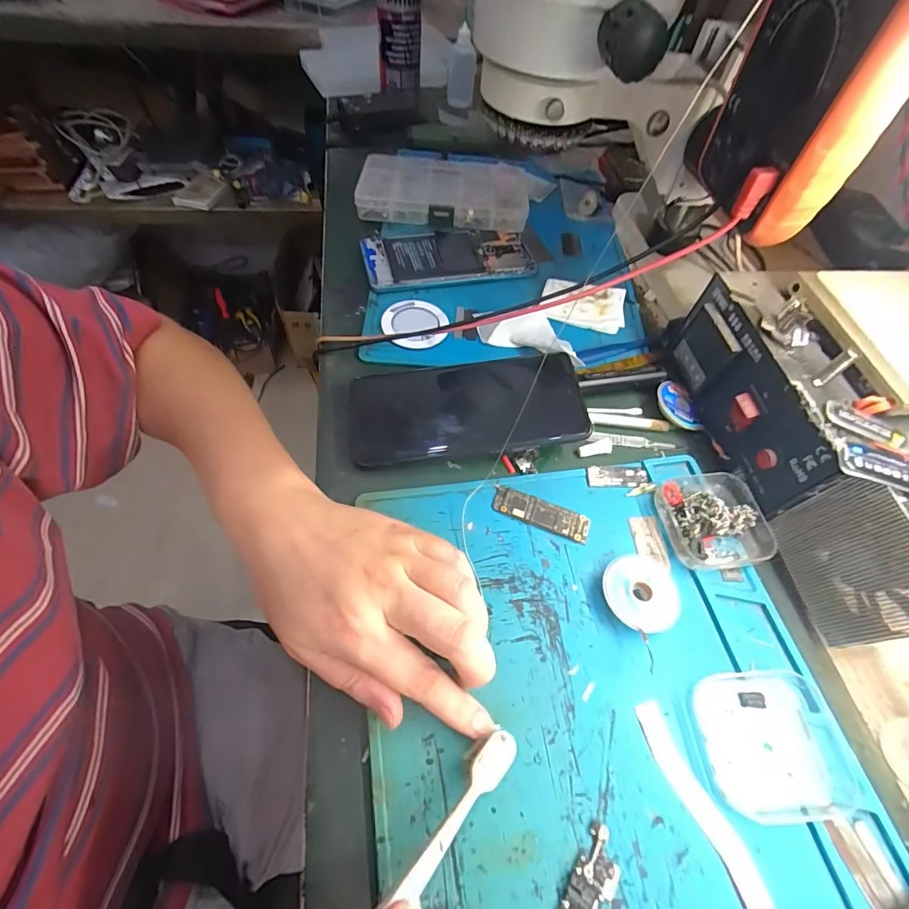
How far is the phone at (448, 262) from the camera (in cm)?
42.7
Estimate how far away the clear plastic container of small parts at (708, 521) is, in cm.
29.2
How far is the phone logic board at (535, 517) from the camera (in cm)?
29.5
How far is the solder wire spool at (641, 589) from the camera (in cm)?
26.8
